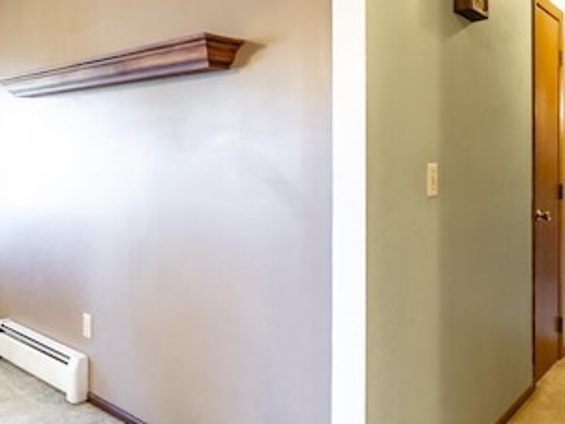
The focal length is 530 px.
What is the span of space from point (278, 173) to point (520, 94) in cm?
150

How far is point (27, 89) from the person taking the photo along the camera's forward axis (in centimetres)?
302

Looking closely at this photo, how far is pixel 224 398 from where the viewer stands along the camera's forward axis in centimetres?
219

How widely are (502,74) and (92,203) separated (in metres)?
2.12

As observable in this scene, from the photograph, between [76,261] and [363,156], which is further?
[76,261]

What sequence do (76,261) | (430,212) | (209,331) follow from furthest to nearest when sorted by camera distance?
(76,261) > (209,331) > (430,212)

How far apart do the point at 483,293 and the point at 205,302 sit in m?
1.19

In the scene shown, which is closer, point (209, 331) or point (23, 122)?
point (209, 331)

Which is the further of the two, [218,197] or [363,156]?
[218,197]

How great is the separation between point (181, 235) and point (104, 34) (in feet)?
3.65

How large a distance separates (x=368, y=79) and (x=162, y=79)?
110 centimetres

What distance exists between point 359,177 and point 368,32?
0.44m

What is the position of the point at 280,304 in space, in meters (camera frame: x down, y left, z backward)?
(0.32, 0.00, -1.93)

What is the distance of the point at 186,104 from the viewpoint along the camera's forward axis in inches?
86.6

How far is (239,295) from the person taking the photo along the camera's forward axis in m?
2.08

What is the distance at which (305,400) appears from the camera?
6.18 ft

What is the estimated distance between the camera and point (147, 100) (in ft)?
7.82

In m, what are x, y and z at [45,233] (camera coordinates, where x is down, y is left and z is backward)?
(0.10, 1.31, -3.15)

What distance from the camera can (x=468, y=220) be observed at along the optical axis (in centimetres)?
214

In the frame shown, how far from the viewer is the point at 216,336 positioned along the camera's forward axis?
2.19 meters

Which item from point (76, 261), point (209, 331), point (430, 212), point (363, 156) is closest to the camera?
point (363, 156)

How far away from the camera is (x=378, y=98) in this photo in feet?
5.16

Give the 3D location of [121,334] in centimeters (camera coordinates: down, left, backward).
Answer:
(56, 75, -267)
